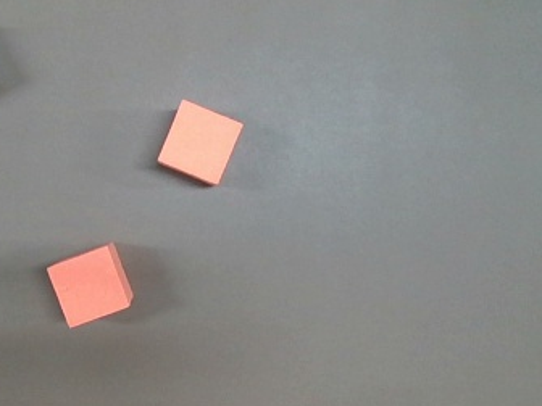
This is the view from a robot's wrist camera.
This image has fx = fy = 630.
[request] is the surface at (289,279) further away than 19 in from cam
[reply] Yep.
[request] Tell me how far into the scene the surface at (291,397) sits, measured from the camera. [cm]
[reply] 63.8 cm.
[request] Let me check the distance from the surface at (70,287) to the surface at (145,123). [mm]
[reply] 178 mm.
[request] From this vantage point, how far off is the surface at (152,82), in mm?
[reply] 611 mm.
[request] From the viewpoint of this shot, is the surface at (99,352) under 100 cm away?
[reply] Yep.
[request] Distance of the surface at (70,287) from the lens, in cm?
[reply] 54.4 cm.
